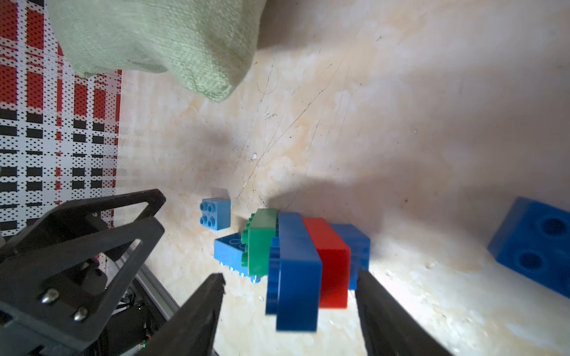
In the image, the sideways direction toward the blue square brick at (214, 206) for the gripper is left.
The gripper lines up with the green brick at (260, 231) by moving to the left.
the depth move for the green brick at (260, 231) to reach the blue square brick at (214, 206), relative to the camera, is farther
